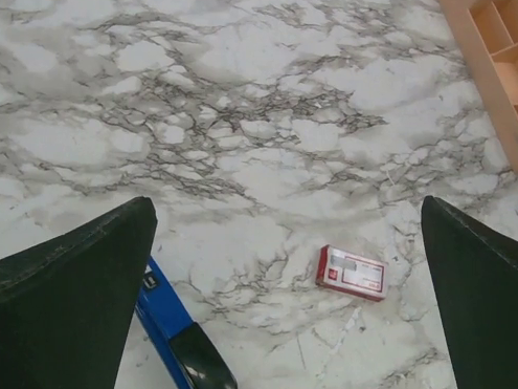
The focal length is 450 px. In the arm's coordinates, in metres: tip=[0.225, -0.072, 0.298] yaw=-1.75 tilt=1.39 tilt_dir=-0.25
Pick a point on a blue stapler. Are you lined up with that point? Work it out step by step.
Blue stapler: pixel (192, 358)
Where the gripper would land, going straight down: (196, 318)
Error right in the image: about -0.001 m
Error up in the image: about -0.029 m
Image right, in the arm's axes = (cos(yaw), sin(yaw)) = (cos(-1.75), sin(-1.75)) = (-0.178, -0.984)
Image up, in the arm's axes = (-sin(yaw), cos(yaw)) = (0.984, -0.178)
Move = error right * image right + error up * image up = -0.001 * (-0.178, -0.984) + (-0.029) * (0.984, -0.178) = (-0.028, 0.006) m
Target = tip + move = (0.225, -0.072) + (-0.028, 0.006) = (0.197, -0.066) m
Distance to move = sqrt((-0.028)^2 + 0.006^2) = 0.029 m
Lined up (within 0.02 m)? 0.029 >= 0.02, so no
